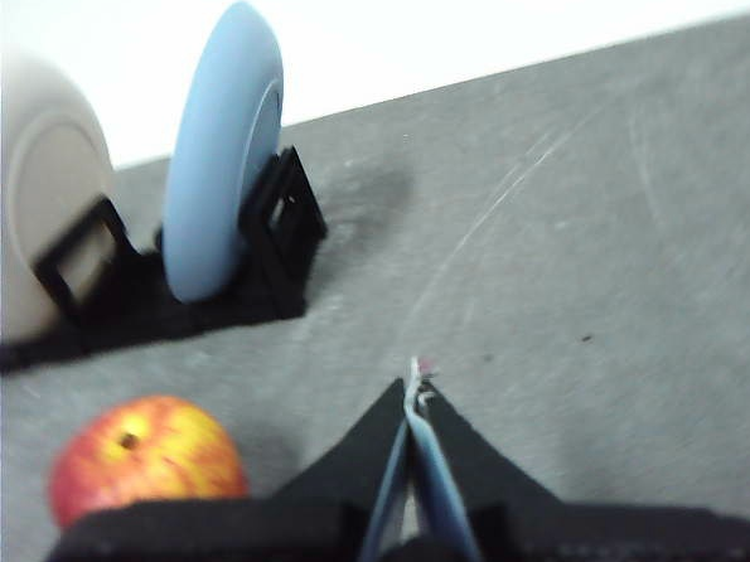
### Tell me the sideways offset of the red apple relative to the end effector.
10.5 cm to the left.

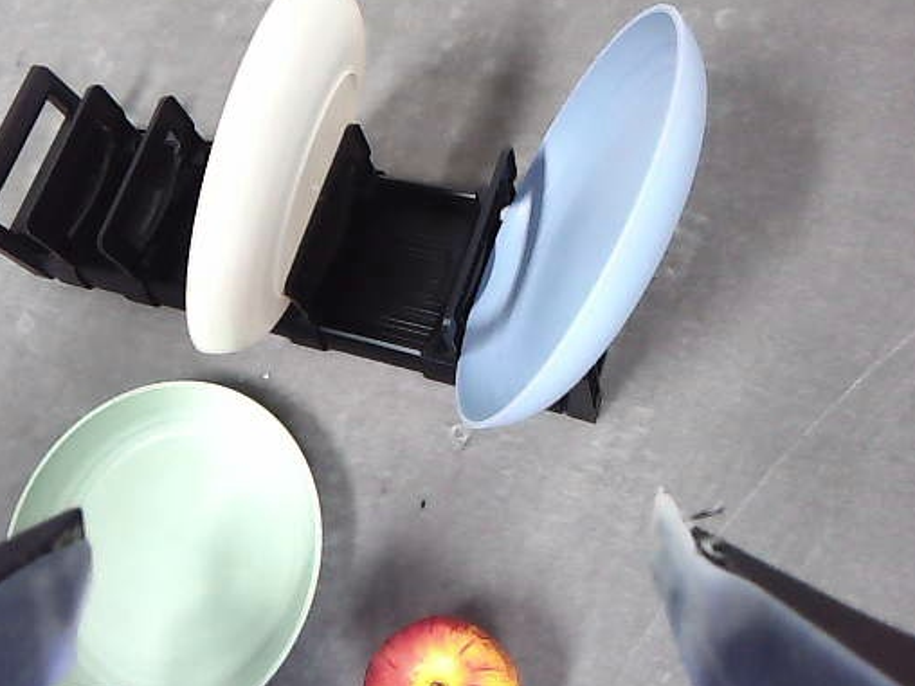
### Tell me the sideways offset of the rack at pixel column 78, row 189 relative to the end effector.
18.5 cm to the left.

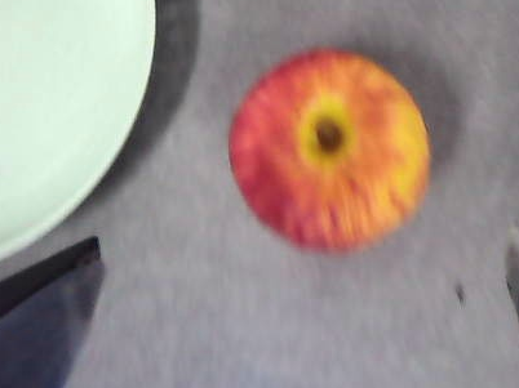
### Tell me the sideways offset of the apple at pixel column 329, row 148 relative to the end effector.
0.7 cm to the right.

